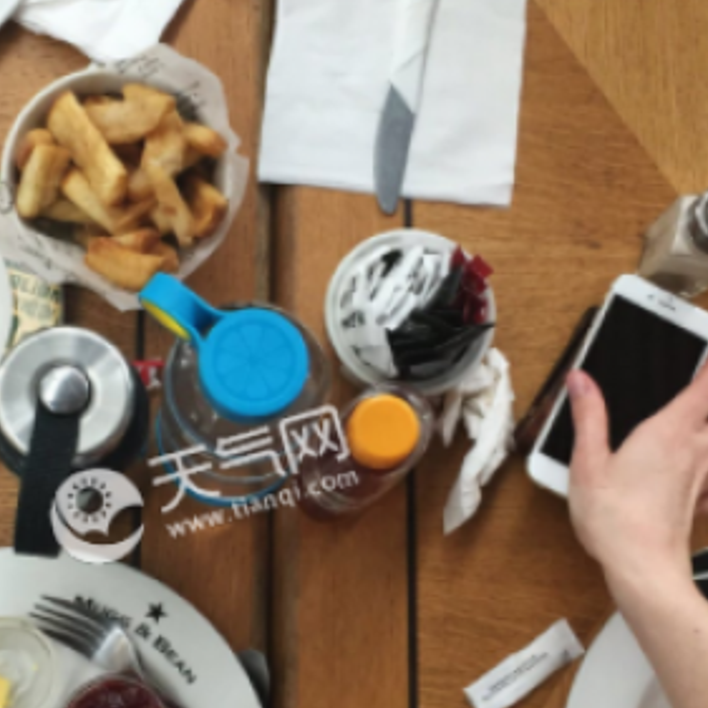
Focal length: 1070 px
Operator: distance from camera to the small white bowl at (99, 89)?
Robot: 53.8cm
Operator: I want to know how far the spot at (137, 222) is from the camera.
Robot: 52.7cm
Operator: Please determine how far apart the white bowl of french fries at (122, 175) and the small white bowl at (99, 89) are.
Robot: 5.6cm
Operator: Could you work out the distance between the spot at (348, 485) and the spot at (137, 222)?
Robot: 16.7cm
